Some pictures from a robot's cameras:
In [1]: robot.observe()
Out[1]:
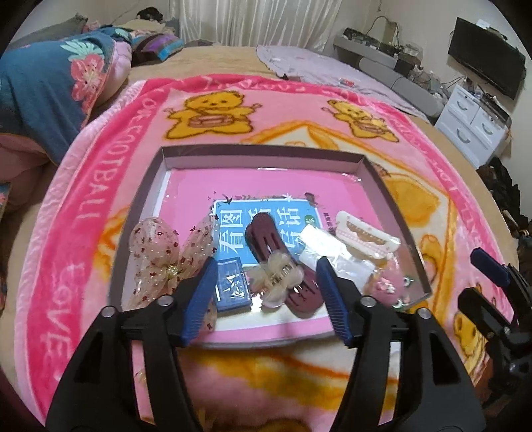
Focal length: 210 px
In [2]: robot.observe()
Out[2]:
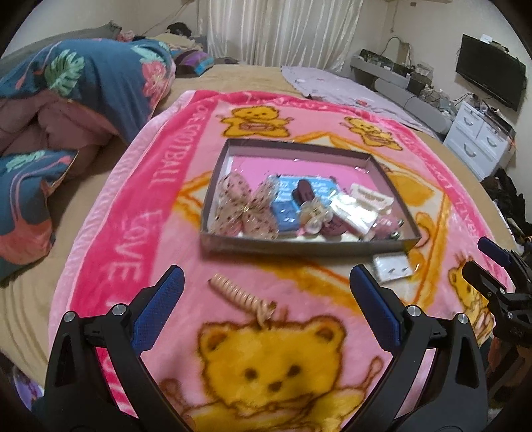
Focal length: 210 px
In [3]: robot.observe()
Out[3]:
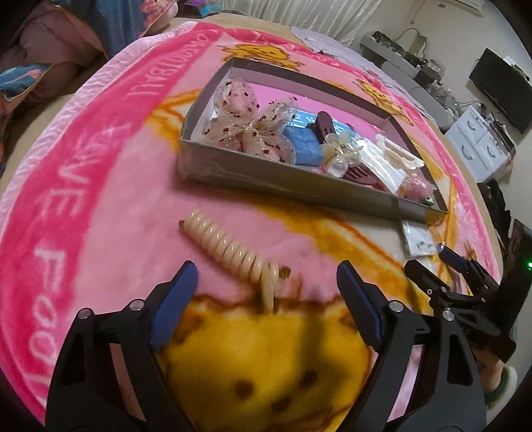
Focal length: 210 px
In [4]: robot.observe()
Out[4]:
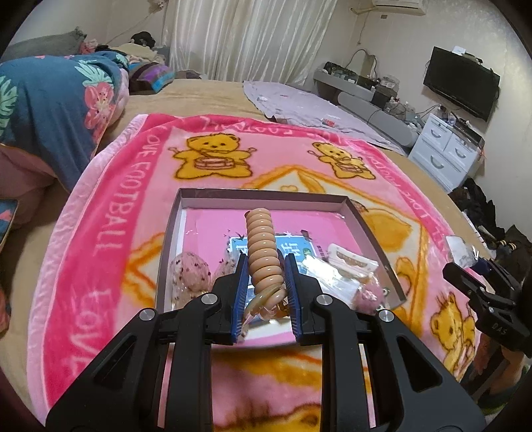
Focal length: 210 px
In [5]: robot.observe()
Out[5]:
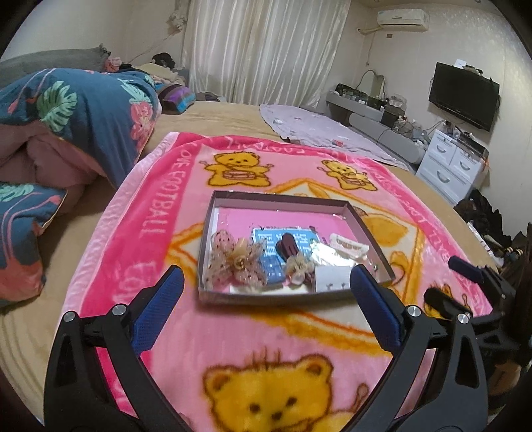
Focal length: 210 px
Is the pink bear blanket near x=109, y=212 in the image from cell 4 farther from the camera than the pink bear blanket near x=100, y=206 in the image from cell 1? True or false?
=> true
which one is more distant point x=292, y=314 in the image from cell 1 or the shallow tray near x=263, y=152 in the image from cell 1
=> the shallow tray near x=263, y=152 in the image from cell 1
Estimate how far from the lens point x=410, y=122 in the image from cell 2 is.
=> 79.2 cm
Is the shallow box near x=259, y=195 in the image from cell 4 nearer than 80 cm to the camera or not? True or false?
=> true
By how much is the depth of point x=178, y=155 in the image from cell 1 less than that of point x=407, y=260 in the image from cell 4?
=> 6.9 cm
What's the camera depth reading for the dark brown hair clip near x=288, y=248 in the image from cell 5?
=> 32.5 cm
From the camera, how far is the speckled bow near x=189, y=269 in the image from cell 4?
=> 20.0 cm
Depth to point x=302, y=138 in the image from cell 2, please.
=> 45.7 cm
